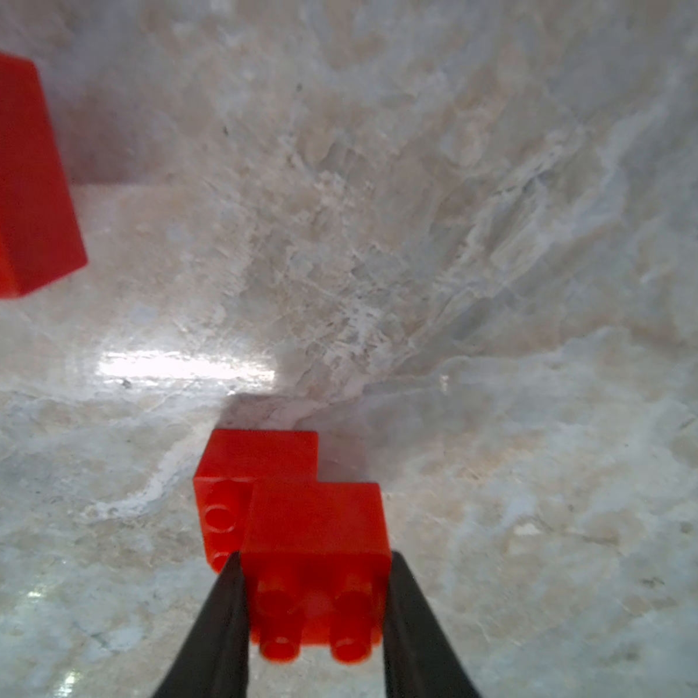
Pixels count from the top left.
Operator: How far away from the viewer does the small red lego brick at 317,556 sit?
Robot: 8.1 cm
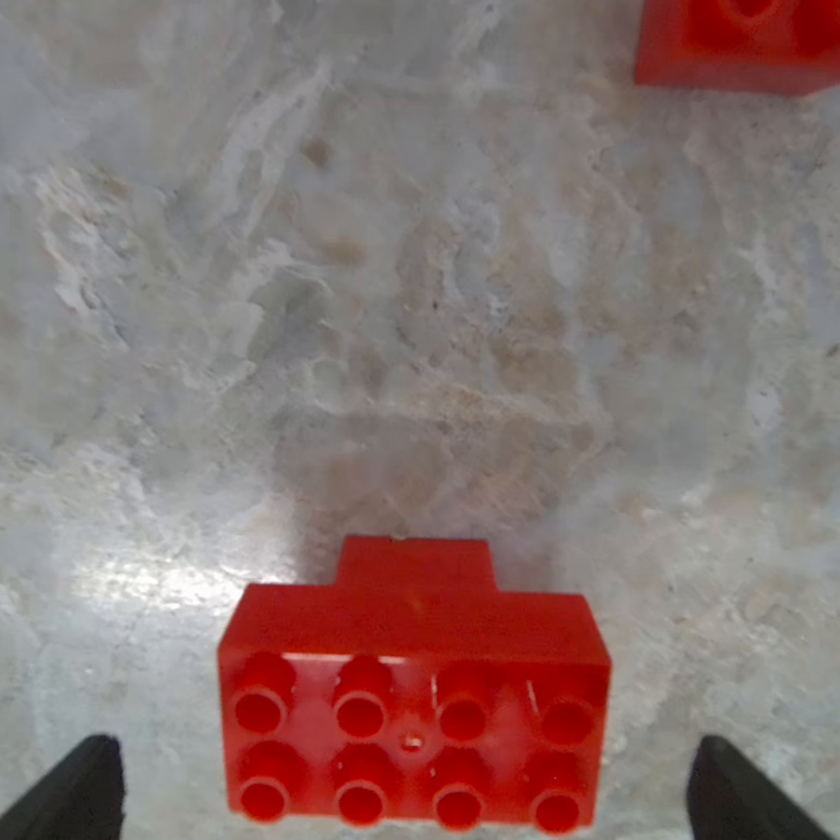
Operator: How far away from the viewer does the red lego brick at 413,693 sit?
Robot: 10.0 cm
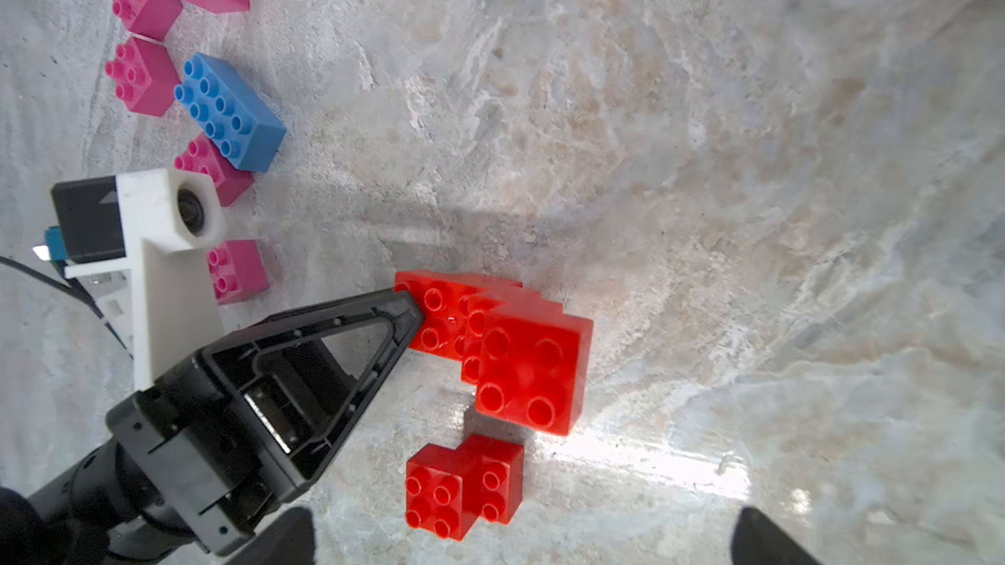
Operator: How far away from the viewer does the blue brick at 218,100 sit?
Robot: 24.7 cm
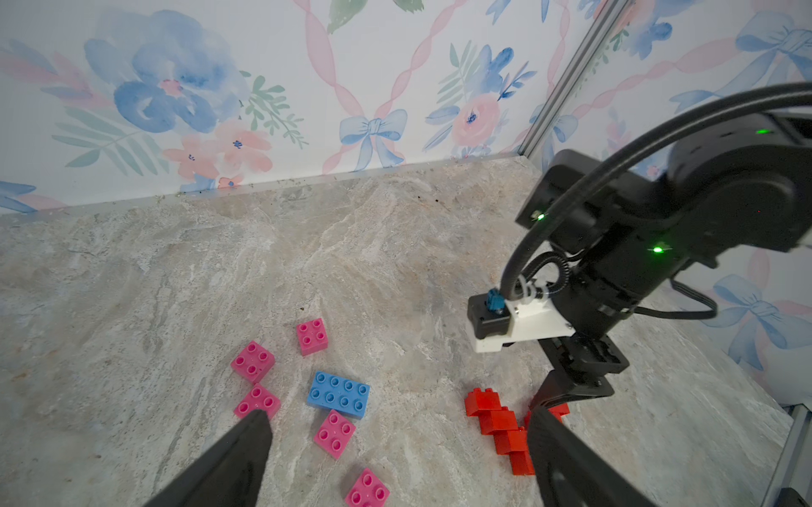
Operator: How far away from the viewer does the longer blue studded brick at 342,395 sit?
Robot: 31.4 cm
